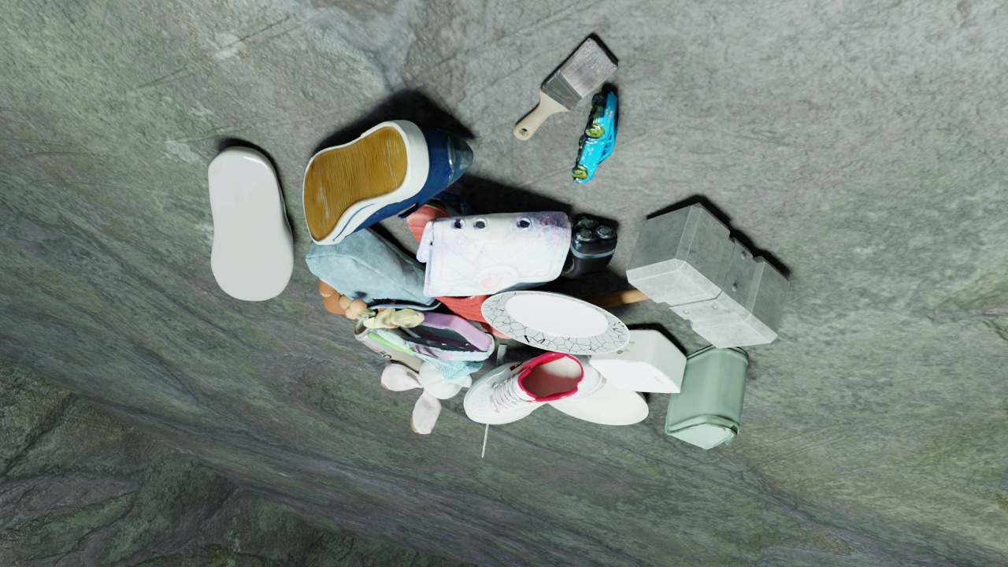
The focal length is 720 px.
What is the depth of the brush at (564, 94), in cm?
67.5
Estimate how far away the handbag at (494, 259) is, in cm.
82.4
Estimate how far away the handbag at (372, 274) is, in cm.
98.8
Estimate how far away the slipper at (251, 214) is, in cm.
99.4
